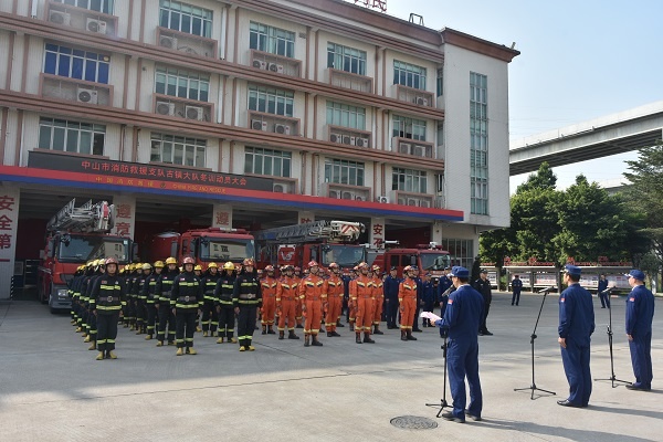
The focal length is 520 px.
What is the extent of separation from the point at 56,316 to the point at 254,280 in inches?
360

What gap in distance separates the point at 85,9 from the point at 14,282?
1363 centimetres

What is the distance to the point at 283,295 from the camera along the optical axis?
13.2 metres

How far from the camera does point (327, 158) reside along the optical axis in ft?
101

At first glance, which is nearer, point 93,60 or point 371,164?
point 93,60

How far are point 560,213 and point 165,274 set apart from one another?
38.2 meters

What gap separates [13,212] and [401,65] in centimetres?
2388

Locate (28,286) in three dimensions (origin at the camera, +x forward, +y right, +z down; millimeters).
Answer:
(26609, -15586, 3378)

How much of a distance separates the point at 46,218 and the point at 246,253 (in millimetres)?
21175

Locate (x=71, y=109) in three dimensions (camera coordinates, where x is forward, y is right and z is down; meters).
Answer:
(23.42, -11.77, -5.02)

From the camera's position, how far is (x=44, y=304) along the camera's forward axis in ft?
66.0

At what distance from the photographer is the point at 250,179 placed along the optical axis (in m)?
27.0

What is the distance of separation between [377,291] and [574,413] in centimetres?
685

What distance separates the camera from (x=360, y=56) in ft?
107

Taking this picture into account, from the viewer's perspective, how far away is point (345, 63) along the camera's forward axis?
31.8 metres

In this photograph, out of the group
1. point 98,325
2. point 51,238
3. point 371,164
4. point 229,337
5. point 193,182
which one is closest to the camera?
point 98,325

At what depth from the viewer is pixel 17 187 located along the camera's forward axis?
2242 cm

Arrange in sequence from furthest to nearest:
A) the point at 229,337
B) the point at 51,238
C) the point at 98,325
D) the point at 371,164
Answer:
the point at 371,164
the point at 51,238
the point at 229,337
the point at 98,325

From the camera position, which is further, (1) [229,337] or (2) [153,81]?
(2) [153,81]

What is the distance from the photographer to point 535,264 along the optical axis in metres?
42.7

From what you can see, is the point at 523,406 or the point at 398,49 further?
the point at 398,49

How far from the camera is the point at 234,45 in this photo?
91.9ft

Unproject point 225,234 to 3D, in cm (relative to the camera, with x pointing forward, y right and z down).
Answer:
(1725, -352, 46)
